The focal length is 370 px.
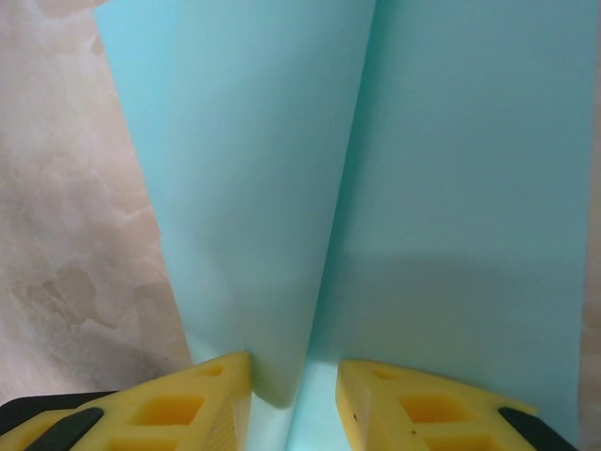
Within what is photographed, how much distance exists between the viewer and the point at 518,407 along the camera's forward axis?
0.215ft

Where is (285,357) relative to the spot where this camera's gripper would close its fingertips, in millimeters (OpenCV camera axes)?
(-4, -3, 0)

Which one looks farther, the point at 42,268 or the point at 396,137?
the point at 42,268

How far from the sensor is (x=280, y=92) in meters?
0.071

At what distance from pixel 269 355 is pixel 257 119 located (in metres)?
0.059

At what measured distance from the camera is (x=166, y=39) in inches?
3.16

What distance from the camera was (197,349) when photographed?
114 millimetres

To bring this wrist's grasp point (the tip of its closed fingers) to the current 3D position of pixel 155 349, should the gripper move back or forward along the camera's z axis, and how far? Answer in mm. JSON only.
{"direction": "forward", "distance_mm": 34}

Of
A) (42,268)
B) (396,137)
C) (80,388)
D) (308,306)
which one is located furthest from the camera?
(80,388)

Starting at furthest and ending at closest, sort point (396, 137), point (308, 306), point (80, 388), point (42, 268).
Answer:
1. point (80, 388)
2. point (42, 268)
3. point (308, 306)
4. point (396, 137)

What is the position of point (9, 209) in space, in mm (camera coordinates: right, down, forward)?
(-116, -8, 145)

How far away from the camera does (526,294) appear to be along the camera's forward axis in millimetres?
63

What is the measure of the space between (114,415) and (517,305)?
72 millimetres

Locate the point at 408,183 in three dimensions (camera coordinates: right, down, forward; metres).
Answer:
(0.019, -0.008, 0.065)

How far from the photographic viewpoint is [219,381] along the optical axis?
7.4 centimetres

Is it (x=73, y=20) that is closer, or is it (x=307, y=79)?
(x=307, y=79)

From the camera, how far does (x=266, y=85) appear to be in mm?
72

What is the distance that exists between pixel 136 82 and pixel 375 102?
61mm

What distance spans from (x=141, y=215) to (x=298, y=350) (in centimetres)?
5.9

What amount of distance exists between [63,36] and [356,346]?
0.109 metres

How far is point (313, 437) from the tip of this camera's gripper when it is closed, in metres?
0.022

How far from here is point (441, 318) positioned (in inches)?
2.82

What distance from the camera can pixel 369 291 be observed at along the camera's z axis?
76mm

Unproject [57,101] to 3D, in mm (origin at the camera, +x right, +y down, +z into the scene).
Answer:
(-71, -38, 107)

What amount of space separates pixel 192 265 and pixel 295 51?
6.0cm

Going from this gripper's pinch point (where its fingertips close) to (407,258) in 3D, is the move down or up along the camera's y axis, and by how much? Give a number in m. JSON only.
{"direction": "up", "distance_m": 0.030}

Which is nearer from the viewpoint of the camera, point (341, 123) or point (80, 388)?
point (341, 123)
